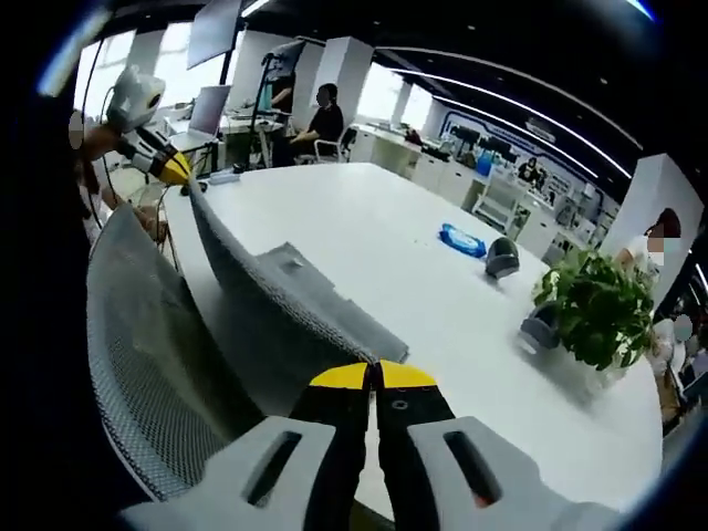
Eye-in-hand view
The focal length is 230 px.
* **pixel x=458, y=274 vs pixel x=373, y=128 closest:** pixel x=458, y=274
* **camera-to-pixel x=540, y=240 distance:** 2.121 m
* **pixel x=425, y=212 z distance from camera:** 0.920 m
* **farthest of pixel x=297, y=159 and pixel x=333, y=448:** pixel x=297, y=159
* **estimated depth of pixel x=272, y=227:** 0.558 m
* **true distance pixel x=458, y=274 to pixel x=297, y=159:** 2.262 m
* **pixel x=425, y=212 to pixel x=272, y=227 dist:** 0.609 m
